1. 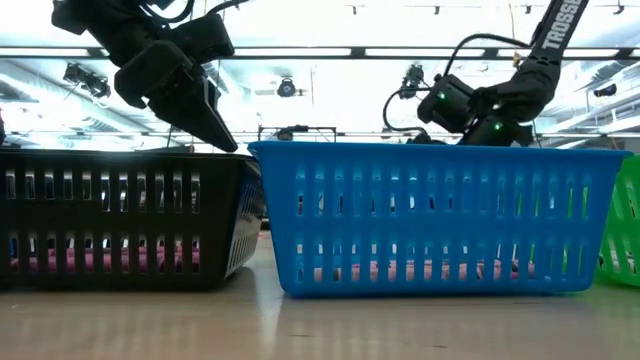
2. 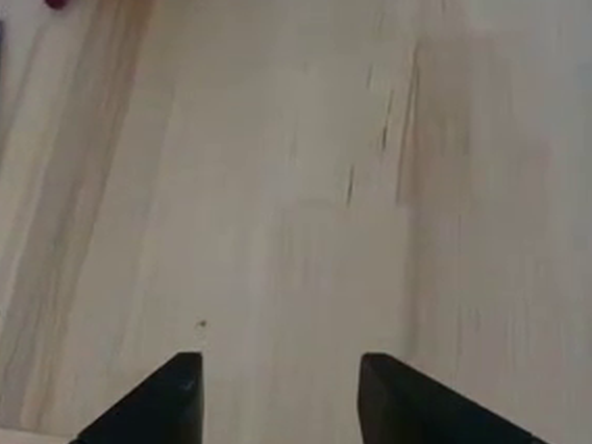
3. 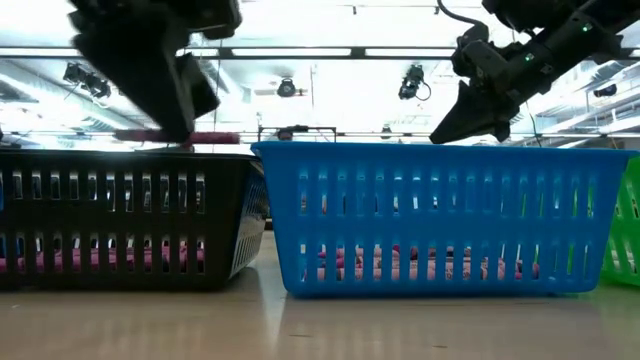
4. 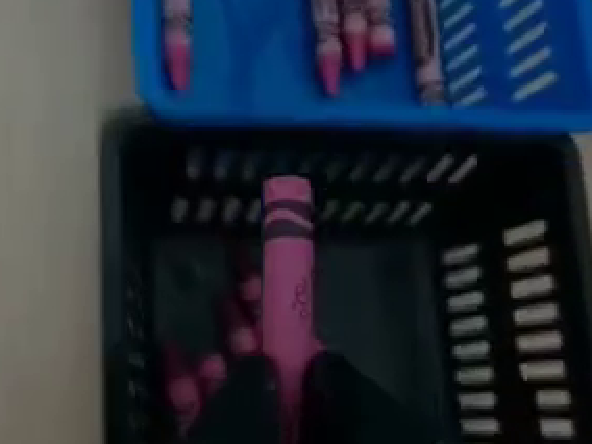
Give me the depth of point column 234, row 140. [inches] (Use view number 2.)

about 10.1 inches

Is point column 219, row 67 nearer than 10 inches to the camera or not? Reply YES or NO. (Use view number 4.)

YES

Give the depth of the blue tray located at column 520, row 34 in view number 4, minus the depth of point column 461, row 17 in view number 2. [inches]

-2.8 inches

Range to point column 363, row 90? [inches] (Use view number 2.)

about 10.2 inches

